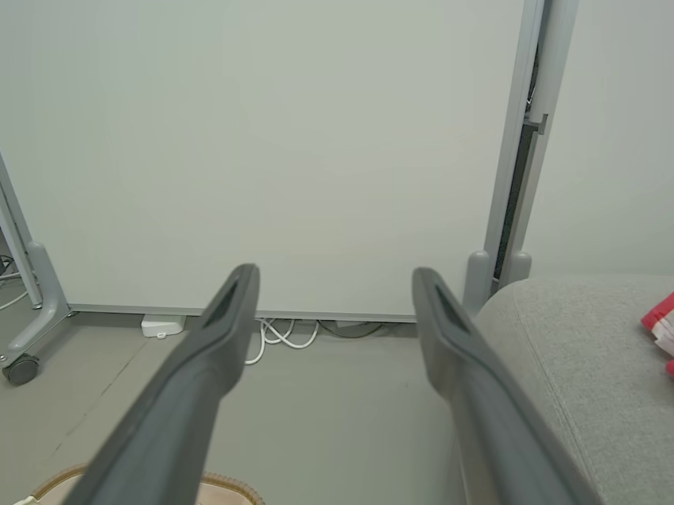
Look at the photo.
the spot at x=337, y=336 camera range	90.8 centimeters
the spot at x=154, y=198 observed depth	76.2 centimeters
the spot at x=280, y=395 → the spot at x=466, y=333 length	73.7 centimeters
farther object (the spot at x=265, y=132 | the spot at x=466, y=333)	the spot at x=265, y=132
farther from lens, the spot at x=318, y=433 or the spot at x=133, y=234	the spot at x=133, y=234
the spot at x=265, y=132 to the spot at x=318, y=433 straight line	54.0 centimeters
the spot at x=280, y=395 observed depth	75.5 centimeters
